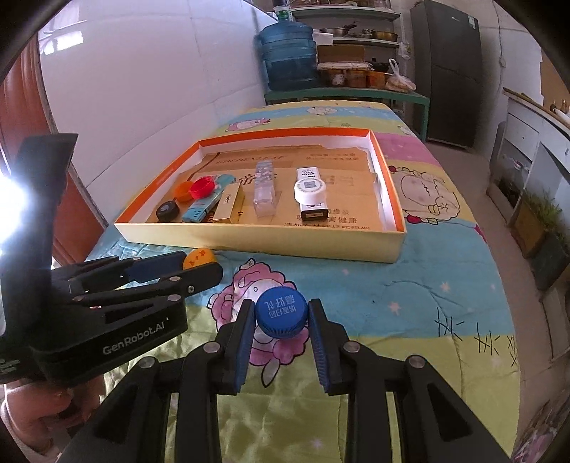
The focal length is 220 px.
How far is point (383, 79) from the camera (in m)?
0.754
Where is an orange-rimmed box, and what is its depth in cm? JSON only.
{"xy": [305, 242], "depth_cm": 16.0}
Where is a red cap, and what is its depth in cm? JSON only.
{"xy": [202, 187], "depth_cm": 23.4}
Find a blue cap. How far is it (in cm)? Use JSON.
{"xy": [281, 309], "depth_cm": 11.7}
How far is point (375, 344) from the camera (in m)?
0.119
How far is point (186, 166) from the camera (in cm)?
32.5
